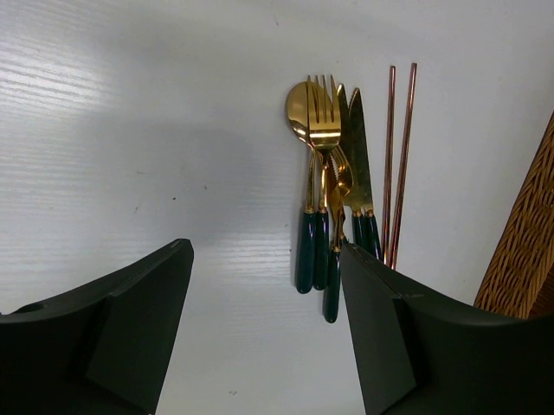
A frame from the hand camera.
Input: How far away does the surface at column 389, row 352 sit from the point where this was shot?
1: 17 millimeters 2: 86 millimeters 3: 50 millimeters 4: 30 millimeters
Output: 2
Input: Determine whether the surface at column 34, row 62 is located at a distance greater than 80 millimeters from the camera.
1: No 2: Yes
Output: 2
Input: the depth at the surface at column 421, row 213?
1: 203 millimeters 2: 352 millimeters
Output: 2
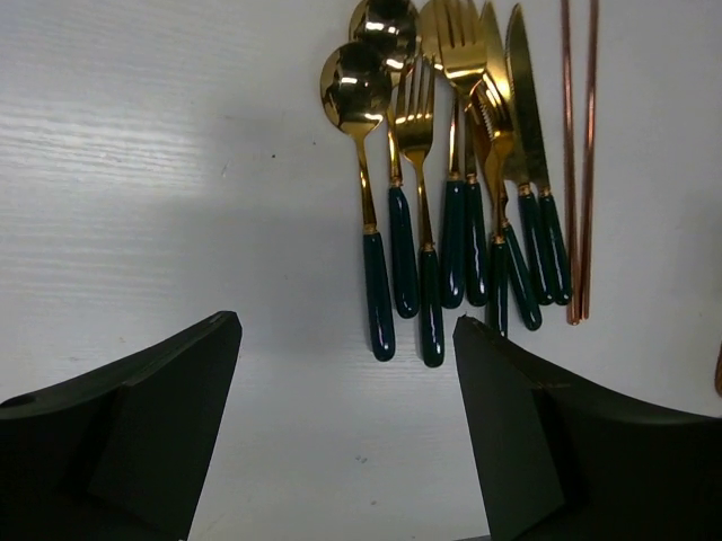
Input: How far away does the surface at column 309, row 107 sit from the point where this was shot?
1: 240 millimeters 2: 169 millimeters 3: 342 millimeters
Output: 1
Input: Determine whether the surface at column 14, row 293 is located at a distance greater than 90 millimeters from the camera.
1: No 2: Yes
Output: 2
Input: the depth at the surface at column 100, row 209?
1: 224 millimeters 2: 346 millimeters 3: 145 millimeters
Output: 1
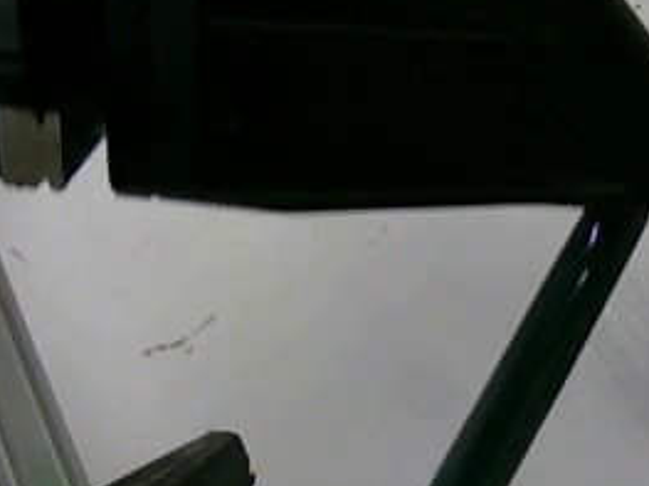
Input: How far away does the surface at column 18, row 238 sit from the point where this was shot?
1: 833 millimeters 2: 1415 millimeters 3: 490 millimeters
Output: 3
Input: Determine whether the surface at column 178, row 326 is located at a distance greater than 290 millimeters from the camera.
1: Yes 2: No
Output: 1
Input: the depth at the surface at column 467, row 28?
1: 131 millimeters 2: 207 millimeters
Output: 1
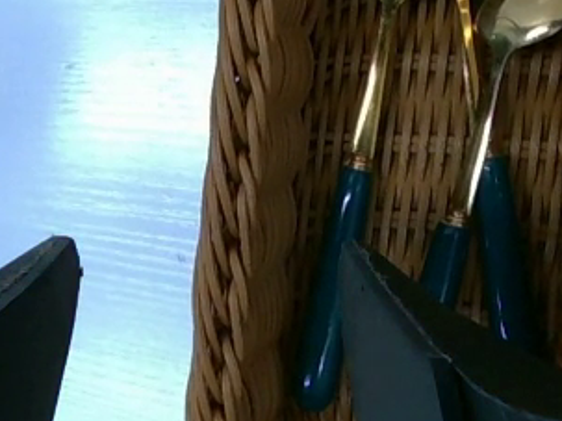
Input: How far away does the surface at column 15, row 26 sit from the point where this was shot?
1: 278 millimeters 2: 499 millimeters
Output: 1
Input: Determine whether the surface at column 76, row 230 is located at a distance greater than 600 millimeters from the camera.
1: No 2: Yes
Output: 1
Input: the depth at the surface at column 13, row 282?
1: 112 millimeters 2: 38 millimeters 3: 66 millimeters
Output: 1
